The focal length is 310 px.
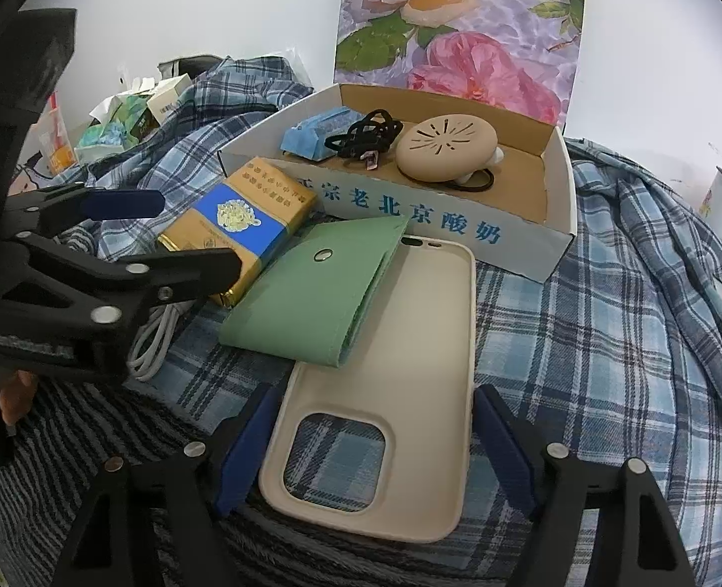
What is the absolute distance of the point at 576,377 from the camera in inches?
4.61

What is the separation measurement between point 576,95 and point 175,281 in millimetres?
442

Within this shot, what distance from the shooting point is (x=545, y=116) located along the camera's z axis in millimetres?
245

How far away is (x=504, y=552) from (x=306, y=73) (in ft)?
1.952

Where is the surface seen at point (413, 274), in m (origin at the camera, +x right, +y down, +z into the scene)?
(0.027, -0.010, 0.158)

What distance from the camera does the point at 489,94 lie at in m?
0.264

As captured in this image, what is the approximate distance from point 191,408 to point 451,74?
0.380 metres

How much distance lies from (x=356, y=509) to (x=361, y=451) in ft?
0.077

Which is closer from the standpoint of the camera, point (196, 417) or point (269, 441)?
point (269, 441)

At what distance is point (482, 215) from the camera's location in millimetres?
141

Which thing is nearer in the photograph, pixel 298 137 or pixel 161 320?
pixel 161 320

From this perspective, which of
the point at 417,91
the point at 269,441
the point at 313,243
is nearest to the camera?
the point at 269,441

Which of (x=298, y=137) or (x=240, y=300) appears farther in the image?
(x=298, y=137)

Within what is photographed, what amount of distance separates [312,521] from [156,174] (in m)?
0.346

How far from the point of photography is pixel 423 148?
0.208 meters

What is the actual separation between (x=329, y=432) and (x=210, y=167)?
0.276 metres

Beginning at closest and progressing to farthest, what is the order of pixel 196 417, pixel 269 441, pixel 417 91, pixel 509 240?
pixel 269 441, pixel 196 417, pixel 509 240, pixel 417 91

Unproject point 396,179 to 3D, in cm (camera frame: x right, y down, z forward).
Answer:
(2.6, -8.6, 22.0)

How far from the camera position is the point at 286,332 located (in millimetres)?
115

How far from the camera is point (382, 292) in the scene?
6.04 inches

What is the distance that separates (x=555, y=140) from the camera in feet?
0.676

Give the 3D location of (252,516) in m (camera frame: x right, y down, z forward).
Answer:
(-0.037, 0.074, 0.079)

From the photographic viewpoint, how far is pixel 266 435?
0.092 m
